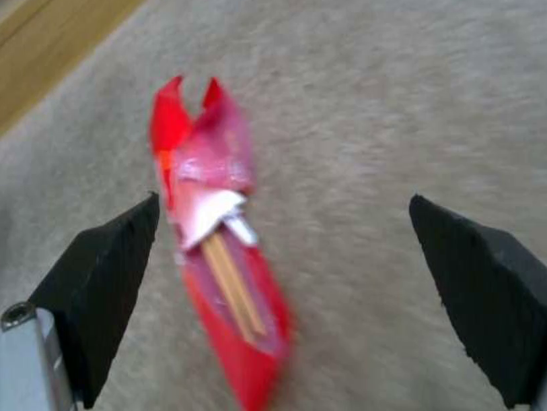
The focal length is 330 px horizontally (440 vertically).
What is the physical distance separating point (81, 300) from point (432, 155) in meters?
0.18

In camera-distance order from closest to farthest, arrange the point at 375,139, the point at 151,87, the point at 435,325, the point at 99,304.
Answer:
the point at 99,304
the point at 435,325
the point at 375,139
the point at 151,87

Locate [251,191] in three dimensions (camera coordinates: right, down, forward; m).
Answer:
(-0.016, -0.008, 0.233)

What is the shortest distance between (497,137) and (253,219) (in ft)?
0.48

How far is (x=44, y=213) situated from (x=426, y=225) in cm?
36.5

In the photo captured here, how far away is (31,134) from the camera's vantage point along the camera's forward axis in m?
0.45

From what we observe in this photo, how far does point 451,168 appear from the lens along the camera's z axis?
18.4cm

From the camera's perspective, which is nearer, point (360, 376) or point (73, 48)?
point (360, 376)

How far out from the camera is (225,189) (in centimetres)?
21.4

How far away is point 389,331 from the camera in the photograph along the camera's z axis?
0.15 meters

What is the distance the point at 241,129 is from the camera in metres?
0.26

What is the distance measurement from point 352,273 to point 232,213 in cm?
7.7

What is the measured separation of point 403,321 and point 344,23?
211 mm

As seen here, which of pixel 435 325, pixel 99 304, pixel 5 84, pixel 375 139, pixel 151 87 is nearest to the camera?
pixel 99 304

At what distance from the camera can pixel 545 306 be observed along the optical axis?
0.07 m

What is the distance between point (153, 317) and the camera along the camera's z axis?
0.21 m

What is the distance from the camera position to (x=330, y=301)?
173mm

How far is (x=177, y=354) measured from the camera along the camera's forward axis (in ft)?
0.64

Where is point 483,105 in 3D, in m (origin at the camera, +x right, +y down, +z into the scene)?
(0.122, -0.044, 0.196)

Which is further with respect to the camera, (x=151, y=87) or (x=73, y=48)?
(x=73, y=48)

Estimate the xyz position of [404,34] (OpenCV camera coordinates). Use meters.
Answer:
(0.099, -0.097, 0.253)

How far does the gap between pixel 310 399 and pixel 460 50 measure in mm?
194

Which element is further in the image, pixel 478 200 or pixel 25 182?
pixel 25 182
